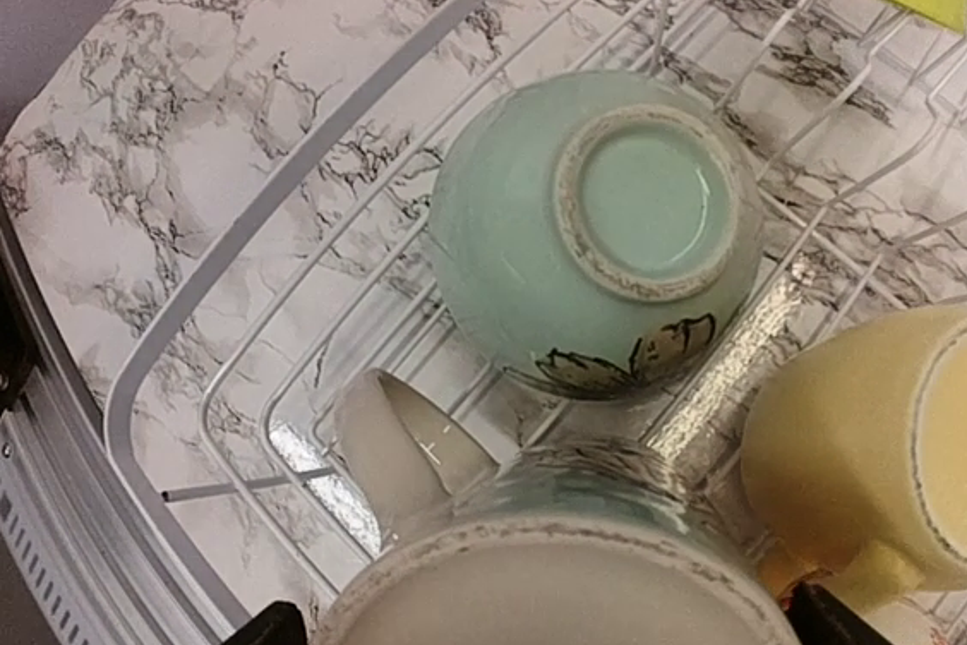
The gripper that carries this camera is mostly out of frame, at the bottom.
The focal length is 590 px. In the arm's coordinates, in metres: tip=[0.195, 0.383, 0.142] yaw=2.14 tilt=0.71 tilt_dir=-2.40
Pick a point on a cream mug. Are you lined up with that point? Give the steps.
Cream mug: at (919, 450)
Going straight down, the gripper lands at: (540, 638)
Gap right in the picture ~ 0.074 m
Gap up in the picture ~ 0.030 m
Picture right, in the arm's axes = (cos(yaw), sin(yaw)) = (cos(2.14), sin(2.14)) = (-0.539, 0.842)
Picture up, in the arm's axes = (-sin(yaw), cos(yaw)) = (-0.842, -0.539)
Move = gap right * picture right + gap up * picture up = 0.074 * (-0.539, 0.842) + 0.030 * (-0.842, -0.539) = (-0.065, 0.046) m
Goal = tip + move = (0.195, 0.383) + (-0.065, 0.046) = (0.130, 0.429) m
Distance to move = sqrt((-0.065)**2 + 0.046**2) = 0.080 m
Lined up (within 0.02 m)? 0.080 >= 0.02, so no
